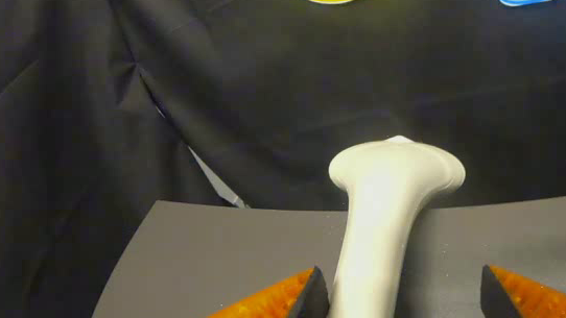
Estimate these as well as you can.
How far does the grey table @ (x=202, y=253) lie from the point of view of this shot?
Answer:
37.4 cm
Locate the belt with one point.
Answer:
no belt visible
